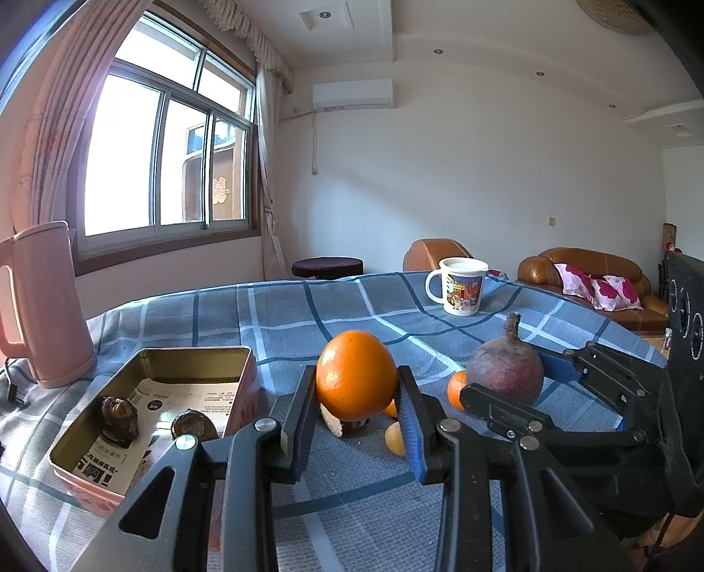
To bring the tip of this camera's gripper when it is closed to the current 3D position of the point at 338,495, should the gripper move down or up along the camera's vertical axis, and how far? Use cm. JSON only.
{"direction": "down", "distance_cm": 9.3}

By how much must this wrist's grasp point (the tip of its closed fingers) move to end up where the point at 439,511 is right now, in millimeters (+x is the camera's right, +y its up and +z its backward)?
(55, -99, 0)

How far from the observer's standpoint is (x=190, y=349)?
25.4cm

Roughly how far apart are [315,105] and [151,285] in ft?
7.283

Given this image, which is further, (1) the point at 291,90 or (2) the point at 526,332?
(1) the point at 291,90

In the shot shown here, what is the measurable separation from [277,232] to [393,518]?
2.612m

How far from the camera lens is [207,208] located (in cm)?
163.6

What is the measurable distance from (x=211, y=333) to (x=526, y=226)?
9.408 ft

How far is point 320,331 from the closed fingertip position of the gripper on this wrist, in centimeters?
29.4

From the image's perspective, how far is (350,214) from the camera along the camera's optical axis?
253.1cm

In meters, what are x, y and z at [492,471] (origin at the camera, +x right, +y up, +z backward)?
(0.042, -0.051, -0.063)

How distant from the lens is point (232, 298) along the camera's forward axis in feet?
1.451

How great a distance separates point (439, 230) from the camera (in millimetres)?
2446

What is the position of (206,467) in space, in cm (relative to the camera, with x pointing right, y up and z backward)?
(-4.5, -5.0, -6.1)

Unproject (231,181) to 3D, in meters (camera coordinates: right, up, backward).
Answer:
(-1.084, 1.071, -2.039)

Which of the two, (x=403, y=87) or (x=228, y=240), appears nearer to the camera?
(x=228, y=240)

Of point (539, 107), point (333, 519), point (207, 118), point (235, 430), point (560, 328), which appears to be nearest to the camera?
point (333, 519)

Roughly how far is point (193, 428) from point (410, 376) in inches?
6.92

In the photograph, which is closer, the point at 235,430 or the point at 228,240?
the point at 235,430

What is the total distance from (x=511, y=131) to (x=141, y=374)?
3.162 metres

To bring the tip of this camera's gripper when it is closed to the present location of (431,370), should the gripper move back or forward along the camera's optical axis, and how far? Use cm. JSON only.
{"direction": "forward", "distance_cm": 17.6}

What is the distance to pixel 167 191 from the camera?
1.266 m

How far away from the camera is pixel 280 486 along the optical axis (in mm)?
151

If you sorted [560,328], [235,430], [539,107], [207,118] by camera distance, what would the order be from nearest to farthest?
1. [235,430]
2. [560,328]
3. [207,118]
4. [539,107]

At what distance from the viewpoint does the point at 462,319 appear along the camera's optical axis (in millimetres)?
473

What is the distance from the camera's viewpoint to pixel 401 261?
2597 mm

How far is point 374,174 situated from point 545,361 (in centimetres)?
258.0
